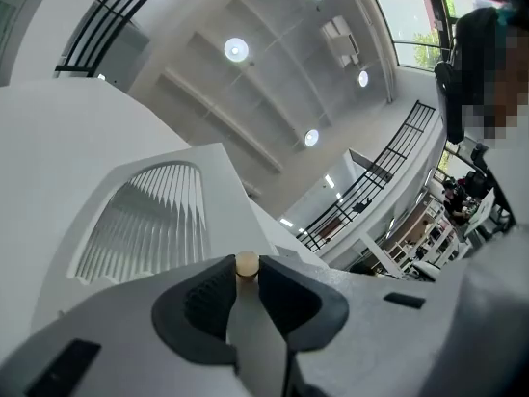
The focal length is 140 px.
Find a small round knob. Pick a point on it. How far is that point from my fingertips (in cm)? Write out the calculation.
Where the fingertips would meet: at (254, 252), depth ~ 11.0 cm
Small round knob: at (247, 266), depth ~ 9.0 cm
Ahead = object depth - fingertip depth = 9.0 - 11.0 = -2.0 cm
Right of the fingertips ~ -0.6 cm
Down from the fingertips ~ 0.1 cm
Straight-line distance = sqrt(ahead**2 + right**2 + down**2) = sqrt((-2.0)**2 + (-0.6)**2 + 0.1**2) = 2.1 cm
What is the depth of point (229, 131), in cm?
450.8
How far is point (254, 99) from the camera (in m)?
4.08
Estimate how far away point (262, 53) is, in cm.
324.2
